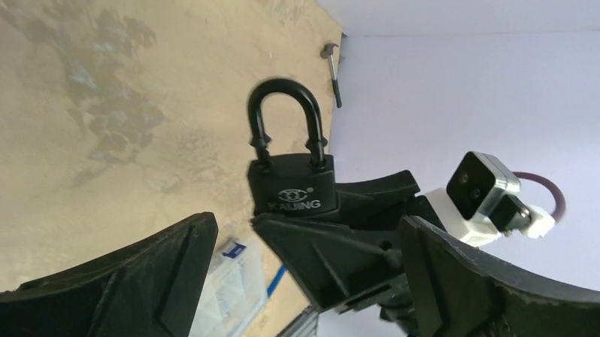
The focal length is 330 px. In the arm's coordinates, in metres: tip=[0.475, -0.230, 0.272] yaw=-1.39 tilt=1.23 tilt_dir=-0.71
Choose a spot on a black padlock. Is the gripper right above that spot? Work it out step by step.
Black padlock: pixel (291, 178)
Where the gripper would land: (14, 166)
Offset right in the image: about 0.033 m
Offset up in the image: about 0.009 m (measured in the arm's xy plane; from this camera angle, the point appears below the landing spot)
Image right, in the arm's axes = (cos(yaw), sin(yaw)) = (cos(-1.39), sin(-1.39)) = (0.180, -0.984)
Image up, in the arm's axes = (-sin(yaw), cos(yaw)) = (0.984, 0.180)
Move = offset right * image right + offset up * image up = 0.033 * (0.180, -0.984) + 0.009 * (0.984, 0.180) = (0.015, -0.031) m
Goal = tip + move = (0.475, -0.230) + (0.015, -0.031) = (0.490, -0.261) m
Length of the move = sqrt(0.015^2 + (-0.031)^2) = 0.034 m
Lined up (within 0.02 m)? 0.034 >= 0.02, so no
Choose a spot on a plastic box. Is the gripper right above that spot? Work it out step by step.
Plastic box: pixel (233, 297)
Where the gripper would land: (14, 166)
Offset right in the image: about 0.206 m
Offset up in the image: about -0.230 m
Image right, in the arm's axes = (cos(yaw), sin(yaw)) = (cos(-1.39), sin(-1.39)) = (0.180, -0.984)
Image up, in the arm's axes = (-sin(yaw), cos(yaw)) = (0.984, 0.180)
Move = offset right * image right + offset up * image up = 0.206 * (0.180, -0.984) + (-0.230) * (0.984, 0.180) = (-0.189, -0.244) m
Goal = tip + move = (0.475, -0.230) + (-0.189, -0.244) = (0.286, -0.474) m
Length of the move = sqrt((-0.189)^2 + (-0.244)^2) = 0.309 m
Lined up (within 0.02 m)? 0.309 >= 0.02, so no
